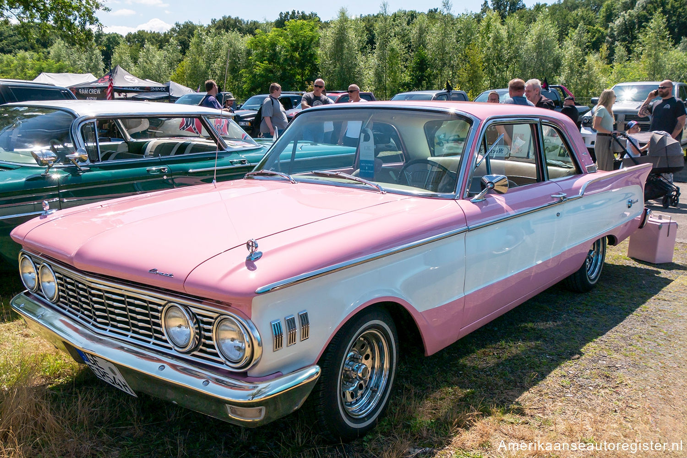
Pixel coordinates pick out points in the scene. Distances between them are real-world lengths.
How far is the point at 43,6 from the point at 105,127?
639 inches

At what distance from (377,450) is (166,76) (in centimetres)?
4715

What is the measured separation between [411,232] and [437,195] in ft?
1.71

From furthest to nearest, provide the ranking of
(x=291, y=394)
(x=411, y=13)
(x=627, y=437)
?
(x=411, y=13)
(x=627, y=437)
(x=291, y=394)

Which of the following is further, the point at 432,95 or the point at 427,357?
the point at 432,95

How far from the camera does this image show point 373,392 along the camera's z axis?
269 cm

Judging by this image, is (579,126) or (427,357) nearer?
(427,357)

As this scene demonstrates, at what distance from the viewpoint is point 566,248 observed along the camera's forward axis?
3.97 meters

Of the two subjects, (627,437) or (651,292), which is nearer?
(627,437)

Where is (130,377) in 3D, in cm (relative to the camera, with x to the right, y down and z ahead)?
(-91, 64, 230)

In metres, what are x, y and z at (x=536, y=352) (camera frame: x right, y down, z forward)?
(1.31, 0.83, 3.62)

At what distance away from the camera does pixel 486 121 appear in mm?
3350

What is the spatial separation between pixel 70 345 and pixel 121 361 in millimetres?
421

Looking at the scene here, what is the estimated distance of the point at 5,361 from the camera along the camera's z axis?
3162 millimetres

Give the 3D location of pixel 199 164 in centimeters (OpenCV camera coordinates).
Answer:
(-151, -68, 561)

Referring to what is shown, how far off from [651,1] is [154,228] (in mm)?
68594

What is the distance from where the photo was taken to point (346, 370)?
249 cm

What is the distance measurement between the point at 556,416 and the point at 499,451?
49 cm

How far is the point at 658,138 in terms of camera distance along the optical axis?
7668 mm

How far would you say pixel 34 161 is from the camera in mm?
4727

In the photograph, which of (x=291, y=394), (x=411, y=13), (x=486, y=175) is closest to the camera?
(x=291, y=394)

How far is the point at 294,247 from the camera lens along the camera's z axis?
2.26 metres

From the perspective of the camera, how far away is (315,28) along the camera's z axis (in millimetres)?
41000
